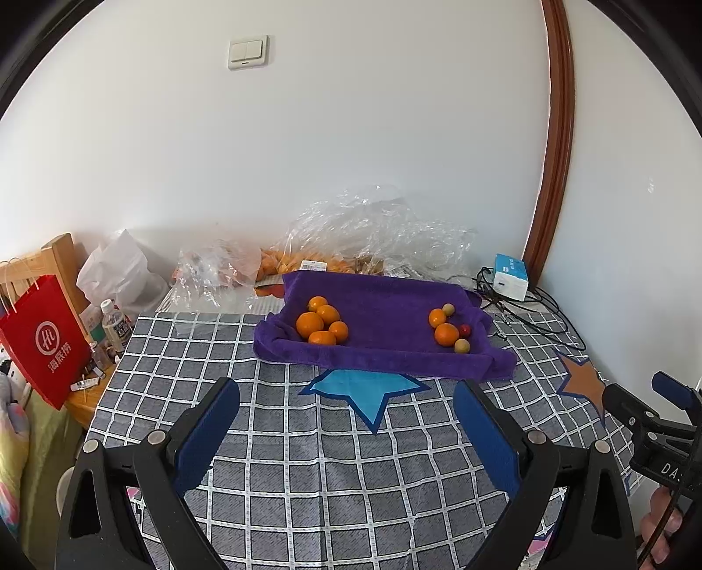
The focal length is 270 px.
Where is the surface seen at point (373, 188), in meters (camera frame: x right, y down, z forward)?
(0.061, -0.265, 0.579)

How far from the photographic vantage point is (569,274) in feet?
1.794

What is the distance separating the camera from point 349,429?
0.978 feet

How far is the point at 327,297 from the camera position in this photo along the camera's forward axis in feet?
1.652

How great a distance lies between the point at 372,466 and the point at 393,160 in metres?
0.587

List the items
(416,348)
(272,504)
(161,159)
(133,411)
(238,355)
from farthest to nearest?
(161,159) > (416,348) > (238,355) > (133,411) > (272,504)

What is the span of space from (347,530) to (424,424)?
0.163 metres

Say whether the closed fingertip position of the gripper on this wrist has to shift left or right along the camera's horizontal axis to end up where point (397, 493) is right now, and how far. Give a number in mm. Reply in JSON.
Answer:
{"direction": "right", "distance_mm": 54}

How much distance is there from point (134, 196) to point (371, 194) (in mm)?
622

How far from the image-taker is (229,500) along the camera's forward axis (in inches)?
8.05

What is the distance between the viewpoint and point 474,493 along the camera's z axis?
0.222 m

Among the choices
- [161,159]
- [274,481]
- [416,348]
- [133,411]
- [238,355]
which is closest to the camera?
[274,481]

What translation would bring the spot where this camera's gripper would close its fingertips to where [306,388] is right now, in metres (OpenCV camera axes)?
(-0.053, 0.077, 0.213)

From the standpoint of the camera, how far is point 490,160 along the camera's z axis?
1.794 ft

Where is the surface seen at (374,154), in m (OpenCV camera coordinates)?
(0.062, -0.336, 0.536)

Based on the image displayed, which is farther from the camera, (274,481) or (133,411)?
(133,411)

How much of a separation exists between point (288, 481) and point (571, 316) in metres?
0.752

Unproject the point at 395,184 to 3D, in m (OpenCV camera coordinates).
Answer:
(0.112, -0.279, 0.577)

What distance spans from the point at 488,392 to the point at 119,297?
764 millimetres

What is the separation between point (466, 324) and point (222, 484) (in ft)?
1.480

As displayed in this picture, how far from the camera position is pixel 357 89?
0.447 m

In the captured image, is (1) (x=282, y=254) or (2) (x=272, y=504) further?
(1) (x=282, y=254)

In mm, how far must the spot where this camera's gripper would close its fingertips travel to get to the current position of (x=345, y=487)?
184

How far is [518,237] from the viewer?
66.8cm

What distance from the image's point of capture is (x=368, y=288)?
1.731 ft

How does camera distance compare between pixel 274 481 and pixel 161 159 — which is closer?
pixel 274 481

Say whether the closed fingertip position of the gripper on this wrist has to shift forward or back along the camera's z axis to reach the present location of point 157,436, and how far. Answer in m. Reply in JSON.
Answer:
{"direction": "back", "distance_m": 0.068}
